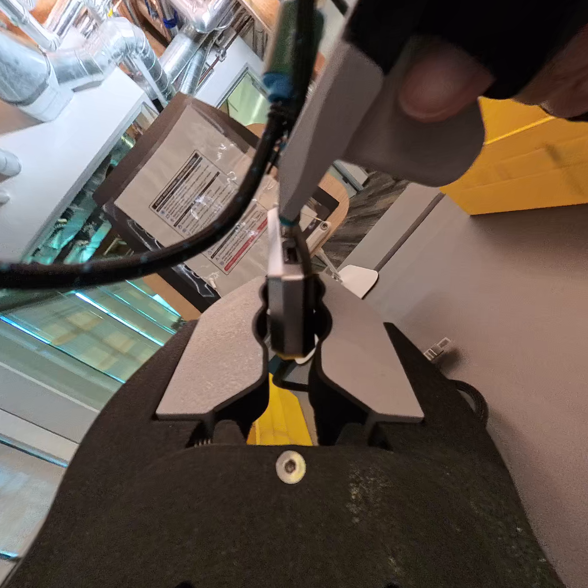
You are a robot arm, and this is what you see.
Depth reading at the surface at column 103, row 260? I need it in inches.
Looks like 2.7 in.
Depth reading at the surface at column 314, row 128? I need it in inches.
Looks like 2.9 in.
Depth reading at the surface at column 64, row 97? I need it in inches.
Looks like 81.1 in.
Depth reading at the surface at column 361, row 389? I need it in inches.
Looks like 2.7 in.
Depth reading at the surface at column 200, row 62? I need it in inches.
Looks like 114.9 in.
Depth reading at the surface at column 574, row 78? I need it in inches.
Looks like 3.1 in.
How far off is the surface at column 423, row 394 from whoever took this picture? I need it in inches.
Approximately 2.7 in.
